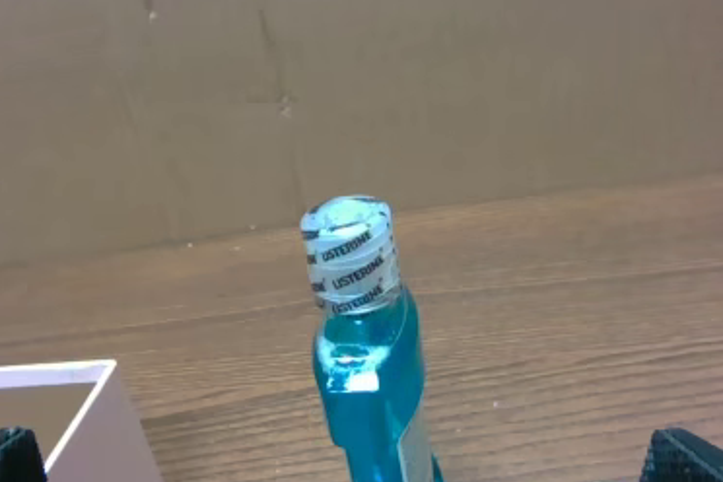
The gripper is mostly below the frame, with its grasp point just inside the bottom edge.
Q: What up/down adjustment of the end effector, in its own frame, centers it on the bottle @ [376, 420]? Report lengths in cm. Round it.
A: down by 7cm
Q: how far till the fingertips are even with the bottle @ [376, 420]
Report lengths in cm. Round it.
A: about 9cm
